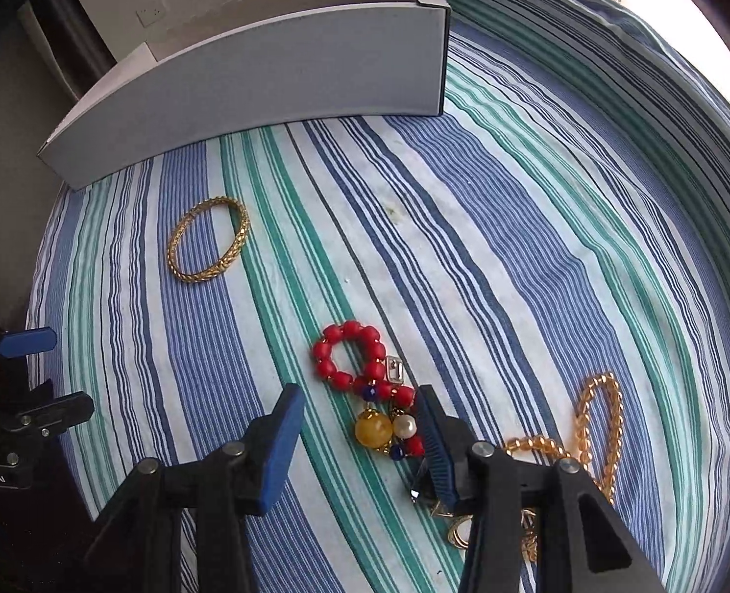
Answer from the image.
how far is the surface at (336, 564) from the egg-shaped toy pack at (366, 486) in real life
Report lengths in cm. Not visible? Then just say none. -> none
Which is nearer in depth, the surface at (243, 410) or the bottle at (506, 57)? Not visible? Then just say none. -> none
Is the white open box at (264, 75) more than 30 centimeters from where the picture was taken? Not visible? Then just say none. -> No
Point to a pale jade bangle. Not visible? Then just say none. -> none
